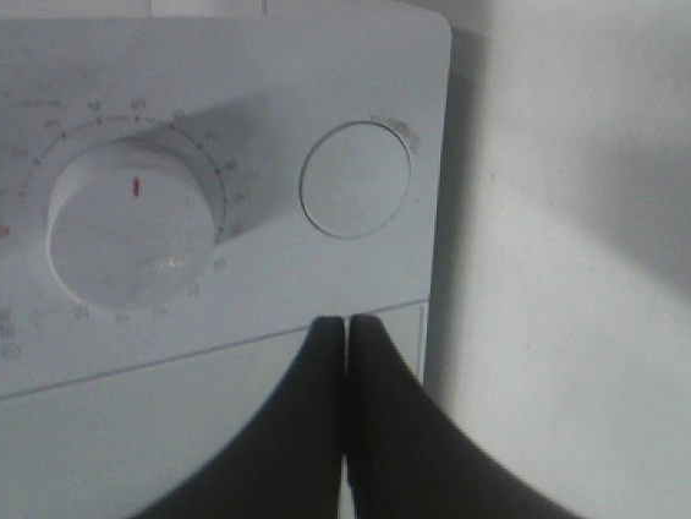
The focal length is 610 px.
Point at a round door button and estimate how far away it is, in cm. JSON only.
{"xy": [356, 179], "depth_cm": 18.0}
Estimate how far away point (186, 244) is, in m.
0.148
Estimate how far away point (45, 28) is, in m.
0.136
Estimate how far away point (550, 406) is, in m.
0.177
